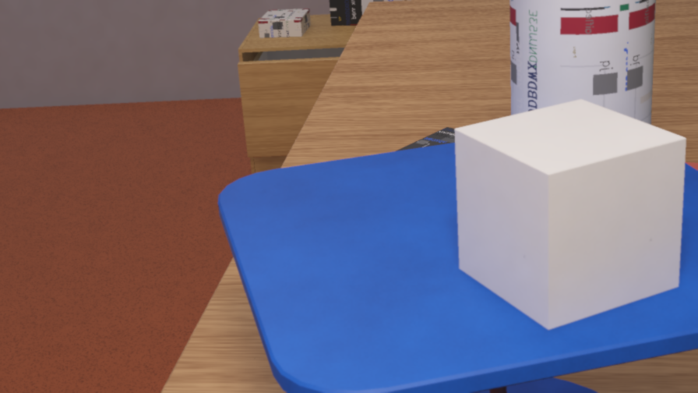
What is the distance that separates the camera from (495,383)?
1.130ft

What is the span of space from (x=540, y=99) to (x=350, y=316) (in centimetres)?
17.0

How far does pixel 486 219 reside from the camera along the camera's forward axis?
38.3cm

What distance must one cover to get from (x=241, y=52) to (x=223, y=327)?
3.588 ft

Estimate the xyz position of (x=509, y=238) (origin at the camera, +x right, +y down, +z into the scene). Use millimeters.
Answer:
(55, 14, 372)

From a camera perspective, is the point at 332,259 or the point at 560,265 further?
the point at 332,259

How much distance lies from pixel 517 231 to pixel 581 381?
216mm

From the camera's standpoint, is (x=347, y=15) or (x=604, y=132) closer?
(x=604, y=132)

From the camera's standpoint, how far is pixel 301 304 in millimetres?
393

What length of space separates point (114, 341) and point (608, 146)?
2261 millimetres

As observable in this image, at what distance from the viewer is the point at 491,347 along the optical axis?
355mm

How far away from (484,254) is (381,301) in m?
0.041

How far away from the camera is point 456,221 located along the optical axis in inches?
17.83

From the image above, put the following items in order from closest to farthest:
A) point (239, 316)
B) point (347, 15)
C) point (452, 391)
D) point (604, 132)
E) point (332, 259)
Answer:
1. point (452, 391)
2. point (604, 132)
3. point (332, 259)
4. point (239, 316)
5. point (347, 15)

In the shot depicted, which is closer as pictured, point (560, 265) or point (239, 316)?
point (560, 265)

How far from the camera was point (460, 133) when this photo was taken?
38.6 cm

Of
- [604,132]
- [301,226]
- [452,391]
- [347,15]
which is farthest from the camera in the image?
[347,15]

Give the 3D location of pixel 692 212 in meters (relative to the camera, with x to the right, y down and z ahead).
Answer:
(0.142, 0.007, 0.444)

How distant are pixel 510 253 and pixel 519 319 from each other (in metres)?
0.023

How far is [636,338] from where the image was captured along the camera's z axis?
35.4 cm

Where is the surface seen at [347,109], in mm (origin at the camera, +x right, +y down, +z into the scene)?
(-2, -82, 1017)

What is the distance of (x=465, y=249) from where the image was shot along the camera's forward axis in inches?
15.84

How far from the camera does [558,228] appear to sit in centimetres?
35.0
